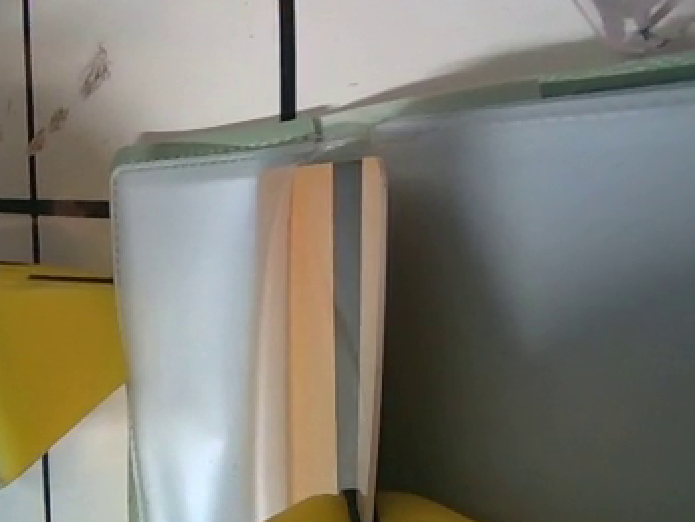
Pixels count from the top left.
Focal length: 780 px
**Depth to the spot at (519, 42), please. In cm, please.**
9.7

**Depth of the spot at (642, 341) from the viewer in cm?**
8.0

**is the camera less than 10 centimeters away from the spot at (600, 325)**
Yes

